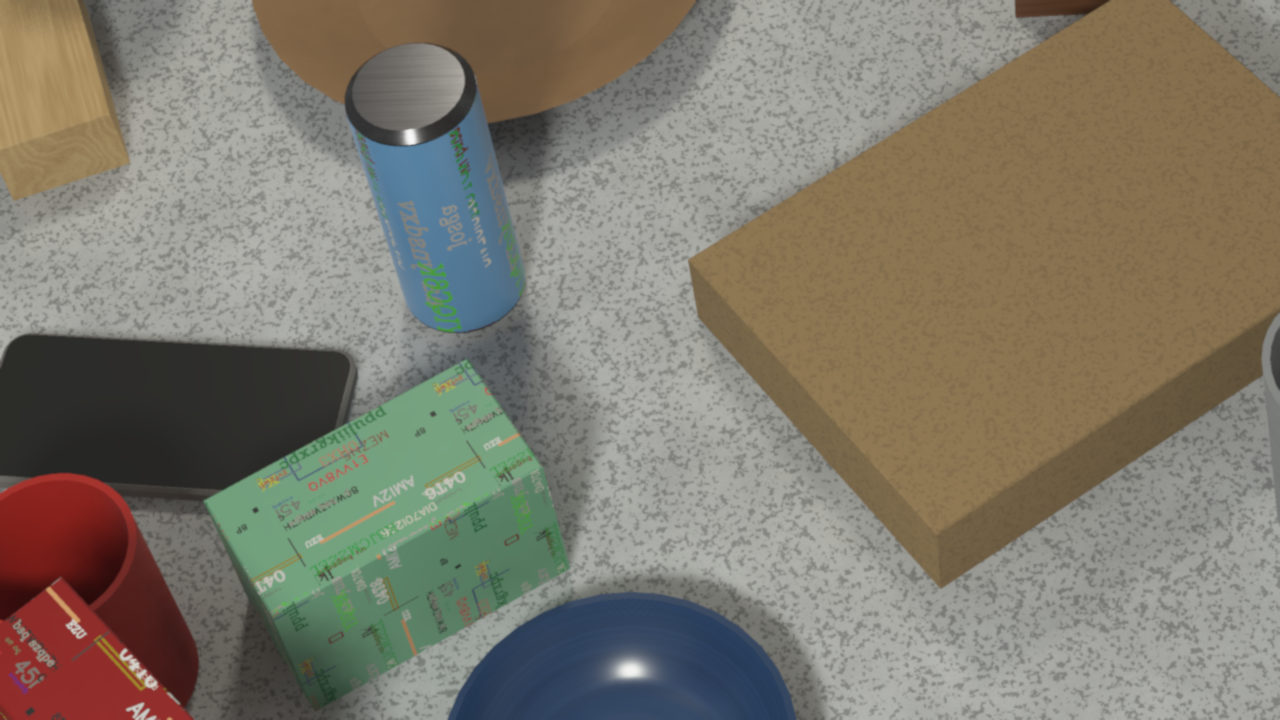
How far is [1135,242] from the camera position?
116.0 cm

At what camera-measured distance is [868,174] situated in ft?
3.928

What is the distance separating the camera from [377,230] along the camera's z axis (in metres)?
1.266

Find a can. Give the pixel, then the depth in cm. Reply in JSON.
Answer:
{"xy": [436, 185], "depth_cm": 114.3}

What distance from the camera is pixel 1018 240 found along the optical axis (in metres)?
1.168

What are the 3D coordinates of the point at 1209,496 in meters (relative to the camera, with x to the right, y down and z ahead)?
(0.225, 0.054, 1.137)

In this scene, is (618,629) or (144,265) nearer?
(618,629)

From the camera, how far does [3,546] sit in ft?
3.626

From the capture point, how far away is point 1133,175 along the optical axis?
3.871 ft

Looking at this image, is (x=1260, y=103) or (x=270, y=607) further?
(x=1260, y=103)

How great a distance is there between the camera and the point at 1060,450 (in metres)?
1.108

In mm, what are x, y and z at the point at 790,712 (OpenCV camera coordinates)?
(56, 131, 1069)

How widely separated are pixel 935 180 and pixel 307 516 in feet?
0.982

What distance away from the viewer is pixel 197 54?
1341mm

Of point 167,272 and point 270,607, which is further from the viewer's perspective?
point 167,272

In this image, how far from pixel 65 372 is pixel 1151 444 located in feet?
1.504

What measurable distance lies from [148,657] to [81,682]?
15.8 centimetres

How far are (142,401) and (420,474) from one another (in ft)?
0.583
